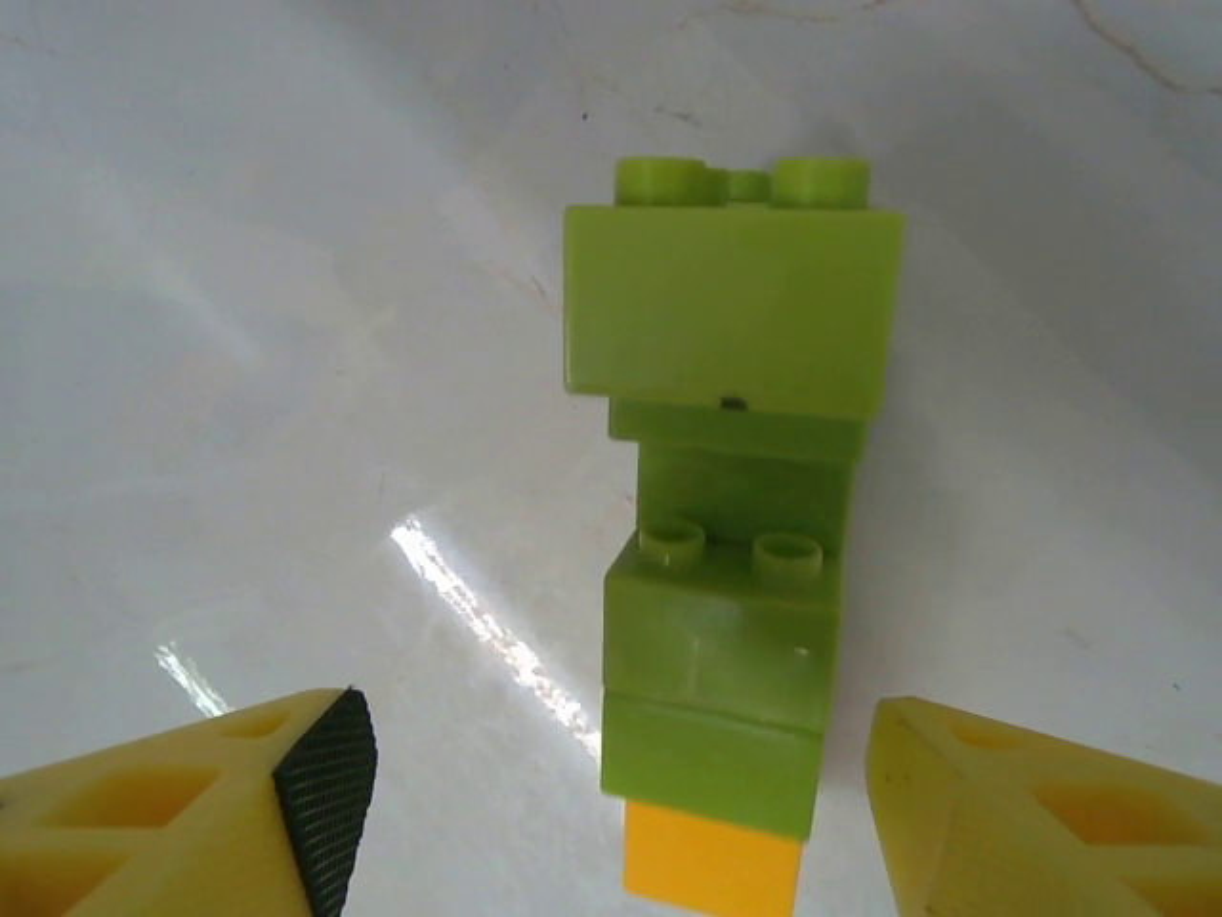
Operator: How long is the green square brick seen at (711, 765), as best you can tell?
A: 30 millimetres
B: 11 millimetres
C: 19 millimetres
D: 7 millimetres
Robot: A
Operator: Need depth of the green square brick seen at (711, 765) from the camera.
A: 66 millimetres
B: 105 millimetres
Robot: B
